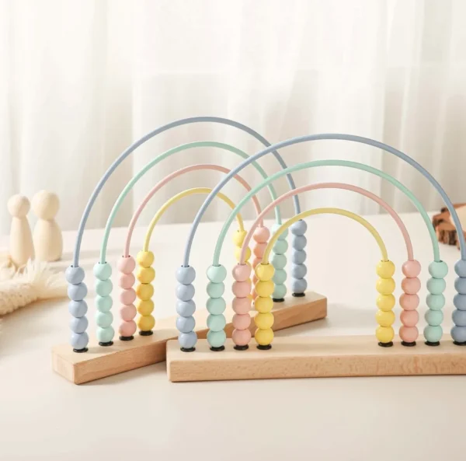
What's the camera depth reading for the wooden abacus base @ (164, 333)? Reply in plain English.
The wooden abacus base @ (164, 333) is at a depth of 105.5 cm.
Tell me the distance from the viewpoint to the pink curved wire @ (329, 186). Reply in plain English.
The camera's distance to the pink curved wire @ (329, 186) comes out to 100.5 cm.
How far away from the viewer does the pastel bead column @ (410, 303) sit? Reply in plain English.
The z-distance from the camera to the pastel bead column @ (410, 303) is 103.3 cm.
Can you tell how far the yellow curved wire @ (326, 212) is from the camera? Reply in plain English.
In camera coordinates, the yellow curved wire @ (326, 212) has a depth of 102.7 cm.
How far into the scene is the wooden toy @ (46, 227), counting from the camera? Reply in plain English.
Along the camera's viewing axis, the wooden toy @ (46, 227) is 135.1 cm out.
What's the range from the camera to the green curved wire @ (328, 163)? Reply in plain English.
The depth at the green curved wire @ (328, 163) is 99.5 cm.
